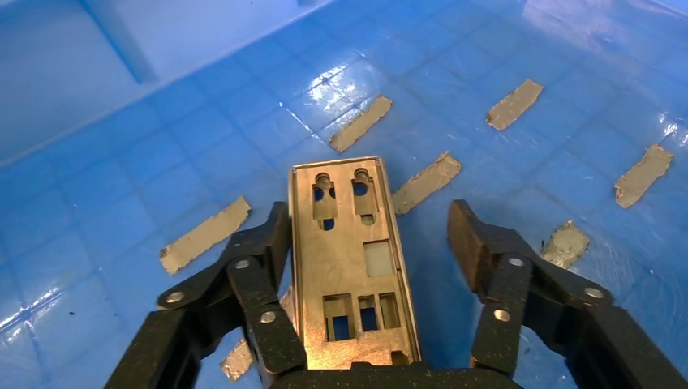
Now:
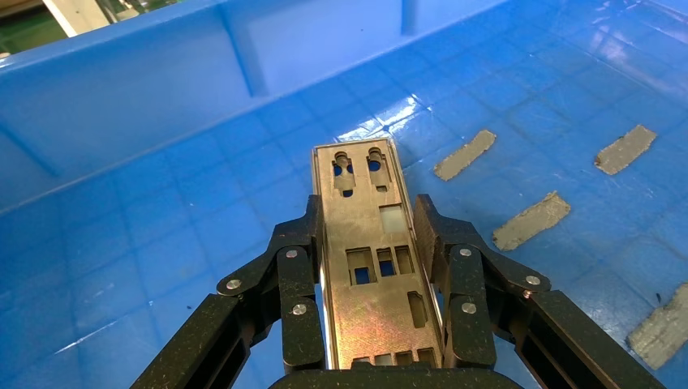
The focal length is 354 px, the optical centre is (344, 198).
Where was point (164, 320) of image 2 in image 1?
[46, 331]
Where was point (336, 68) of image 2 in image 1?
[231, 46]
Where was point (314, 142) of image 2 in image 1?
[208, 126]
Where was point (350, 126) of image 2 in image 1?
[248, 106]
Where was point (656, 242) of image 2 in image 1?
[538, 191]
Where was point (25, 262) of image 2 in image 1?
out of view
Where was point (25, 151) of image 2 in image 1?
out of view
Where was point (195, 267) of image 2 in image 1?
[81, 270]
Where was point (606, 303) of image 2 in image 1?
hidden
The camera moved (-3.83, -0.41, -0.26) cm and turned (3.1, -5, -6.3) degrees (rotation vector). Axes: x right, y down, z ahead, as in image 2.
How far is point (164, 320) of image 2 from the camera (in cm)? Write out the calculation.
In image 1: (46, 331)
Lens distortion: small
With the camera's turn undone = (46, 331) rotated by (-3.1, 5, 6.3) degrees = (78, 313)
Shift in x = 78 - 164 = -86 px
Pixels from centre = 78 - 344 = -266 px
Depth = (focal length * move right - pixels from centre * move ahead) / shift = (354 * (-3.83) - (-266) * (-0.26)) / (-86) = (-1355.82 - 69.16) / (-86) = -1424.98 / (-86) = 16.6 cm
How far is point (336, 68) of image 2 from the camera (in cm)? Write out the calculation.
In image 1: (231, 46)
Lens distortion: small
With the camera's turn undone = (231, 46) rotated by (-3.1, 5, 6.3) degrees = (282, 62)
Shift in x = 282 - 336 = -54 px
Pixels from centre = 282 - 344 = -62 px
Depth = (focal length * move right - pixels from centre * move ahead) / shift = (354 * (-3.83) - (-62) * (-0.26)) / (-54) = (-1355.82 - 16.12) / (-54) = -1371.94 / (-54) = 25.4 cm
